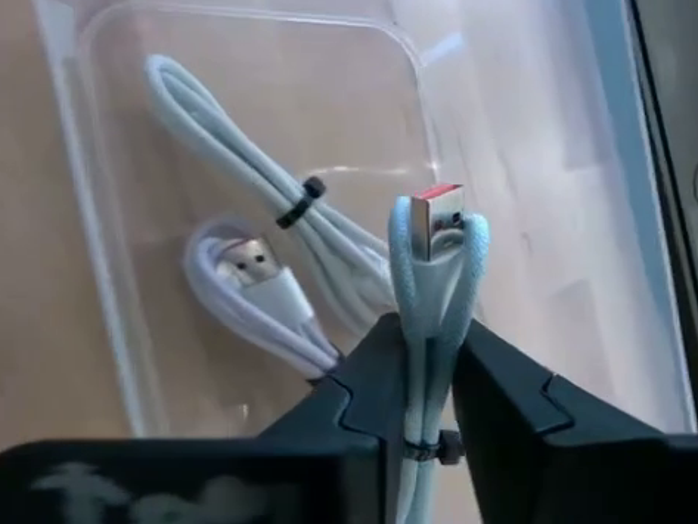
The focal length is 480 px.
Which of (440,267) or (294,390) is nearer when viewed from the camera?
(440,267)

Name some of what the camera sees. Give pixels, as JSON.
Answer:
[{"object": "white cable", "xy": [254, 248]}, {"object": "clear plastic bin", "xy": [557, 217]}, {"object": "light blue USB cable", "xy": [428, 315]}]

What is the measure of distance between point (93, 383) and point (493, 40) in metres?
0.208

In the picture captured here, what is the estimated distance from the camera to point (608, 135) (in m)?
0.252

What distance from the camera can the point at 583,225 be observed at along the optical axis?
23.8 cm

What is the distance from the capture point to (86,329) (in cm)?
13.7

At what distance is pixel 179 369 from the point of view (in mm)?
147

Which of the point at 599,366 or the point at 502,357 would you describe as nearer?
the point at 502,357

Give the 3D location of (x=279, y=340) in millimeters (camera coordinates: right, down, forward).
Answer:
(-19, 22, 138)

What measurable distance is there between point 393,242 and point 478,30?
6.57 inches

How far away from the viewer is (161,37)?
0.150 m

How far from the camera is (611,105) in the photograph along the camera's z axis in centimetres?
25.4

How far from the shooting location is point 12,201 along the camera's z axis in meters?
0.131

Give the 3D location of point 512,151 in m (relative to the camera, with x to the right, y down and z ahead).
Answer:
(0.077, -0.052, 0.217)

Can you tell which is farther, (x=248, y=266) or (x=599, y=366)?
(x=599, y=366)

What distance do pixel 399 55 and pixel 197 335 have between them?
131 mm

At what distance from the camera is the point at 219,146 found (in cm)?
14.3
